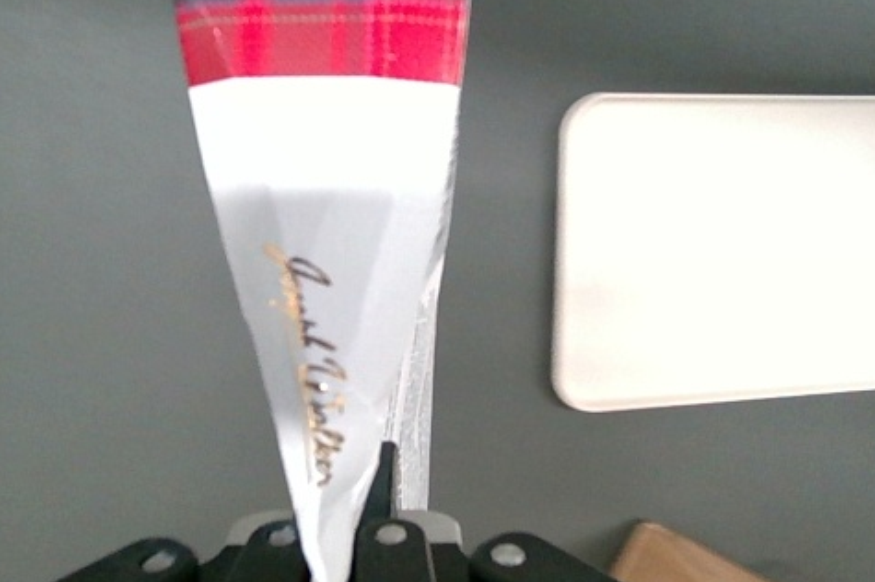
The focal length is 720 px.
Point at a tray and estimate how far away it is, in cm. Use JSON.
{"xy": [765, 245], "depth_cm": 61.5}
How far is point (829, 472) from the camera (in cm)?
66.2
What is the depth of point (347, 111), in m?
0.10
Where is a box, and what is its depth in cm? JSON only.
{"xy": [323, 218], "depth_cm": 10.0}
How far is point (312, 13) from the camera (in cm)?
9.6
